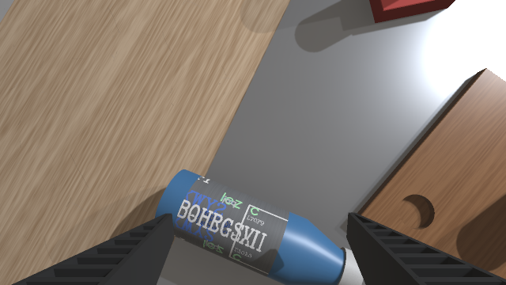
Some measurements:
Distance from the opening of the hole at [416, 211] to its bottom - 0.007 m
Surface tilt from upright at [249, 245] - 80 deg
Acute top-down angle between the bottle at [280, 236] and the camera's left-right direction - 21 deg
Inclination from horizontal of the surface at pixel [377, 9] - 90 deg
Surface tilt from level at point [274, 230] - 27 deg
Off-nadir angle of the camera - 9 deg
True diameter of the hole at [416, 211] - 0.026 m
